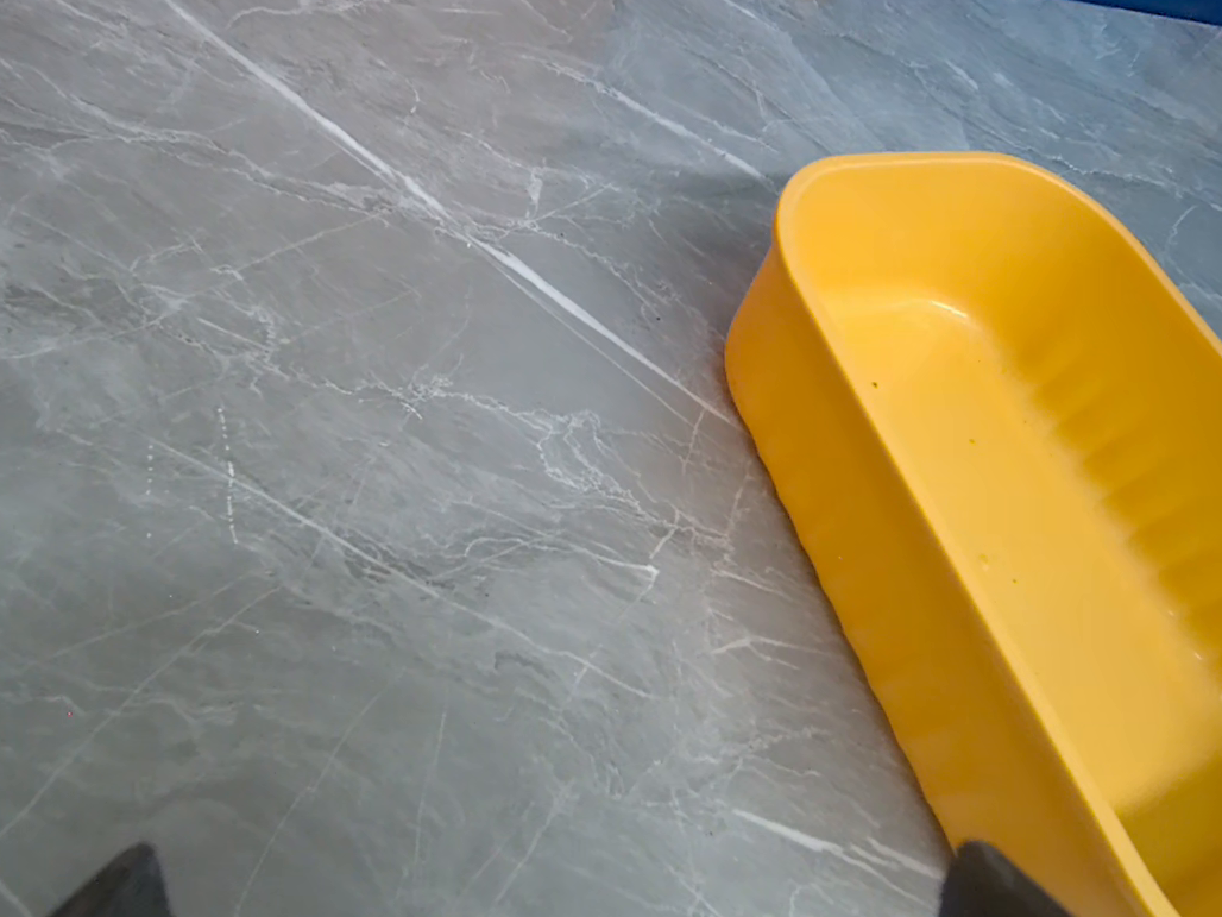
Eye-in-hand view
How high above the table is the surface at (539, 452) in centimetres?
Approx. 0.0 centimetres.
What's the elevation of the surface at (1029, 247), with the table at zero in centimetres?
Approx. 3.9 centimetres.
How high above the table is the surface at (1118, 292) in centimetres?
Approx. 4.8 centimetres.
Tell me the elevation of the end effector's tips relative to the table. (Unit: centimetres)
Approx. 10.8 centimetres.
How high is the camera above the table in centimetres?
Approx. 21.1 centimetres.
